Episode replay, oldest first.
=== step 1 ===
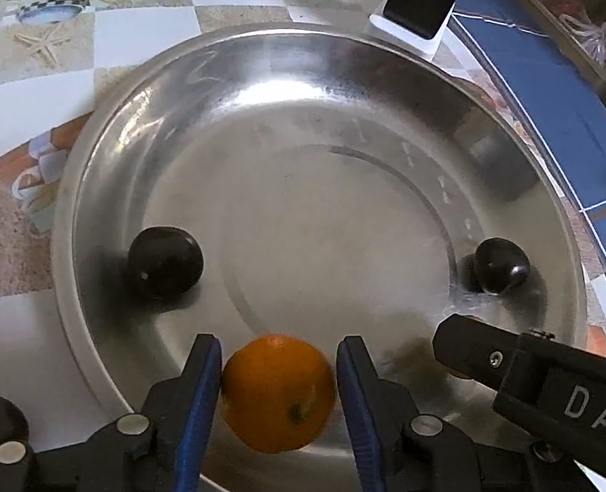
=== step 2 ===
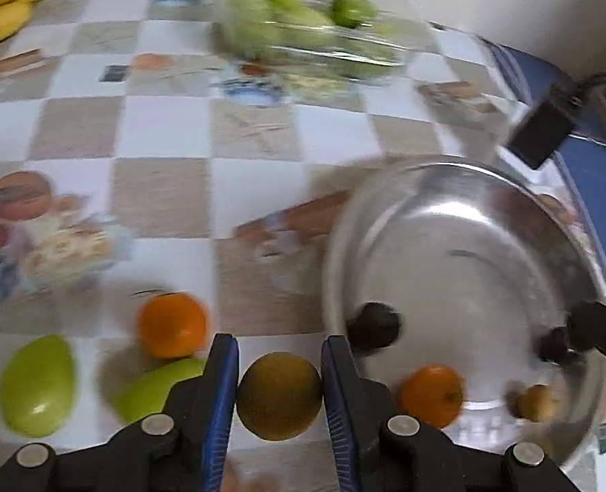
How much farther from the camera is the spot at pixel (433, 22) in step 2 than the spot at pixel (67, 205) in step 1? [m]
0.344

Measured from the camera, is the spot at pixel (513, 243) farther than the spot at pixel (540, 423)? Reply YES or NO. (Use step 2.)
YES

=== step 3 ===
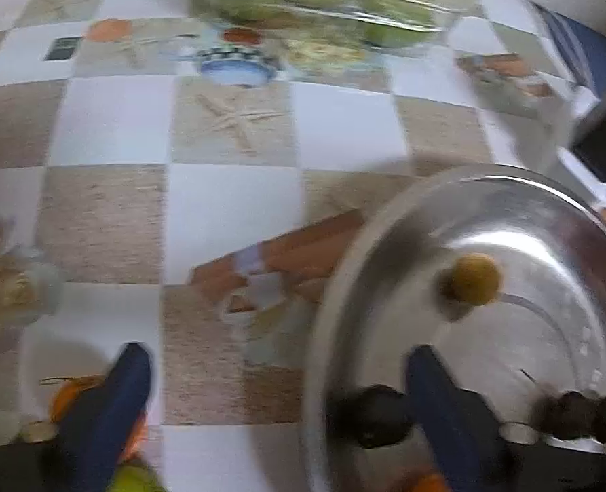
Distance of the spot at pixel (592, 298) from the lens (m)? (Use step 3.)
0.214

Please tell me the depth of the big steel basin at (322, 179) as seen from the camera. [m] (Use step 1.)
0.197

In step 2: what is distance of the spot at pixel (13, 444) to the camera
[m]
0.160

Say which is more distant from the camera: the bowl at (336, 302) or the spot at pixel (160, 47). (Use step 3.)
spot at pixel (160, 47)

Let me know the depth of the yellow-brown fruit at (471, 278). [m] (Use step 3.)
0.191

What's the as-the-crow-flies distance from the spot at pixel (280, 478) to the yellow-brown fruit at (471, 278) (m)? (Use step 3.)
0.126

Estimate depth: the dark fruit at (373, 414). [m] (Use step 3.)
0.154

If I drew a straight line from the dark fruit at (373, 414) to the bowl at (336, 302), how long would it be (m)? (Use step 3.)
0.048

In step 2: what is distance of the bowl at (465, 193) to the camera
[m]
0.299

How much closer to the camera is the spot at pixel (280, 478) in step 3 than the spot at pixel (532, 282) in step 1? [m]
0.038

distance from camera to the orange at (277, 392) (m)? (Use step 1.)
0.110

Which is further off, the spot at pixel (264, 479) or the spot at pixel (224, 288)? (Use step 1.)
spot at pixel (224, 288)

